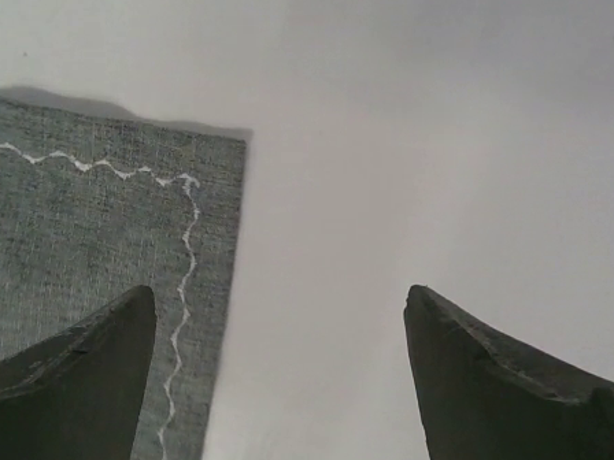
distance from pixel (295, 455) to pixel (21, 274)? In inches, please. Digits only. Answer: 5.5
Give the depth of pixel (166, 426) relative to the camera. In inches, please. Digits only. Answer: 9.1
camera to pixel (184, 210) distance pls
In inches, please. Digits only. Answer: 8.3
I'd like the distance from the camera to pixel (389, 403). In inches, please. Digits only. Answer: 9.0
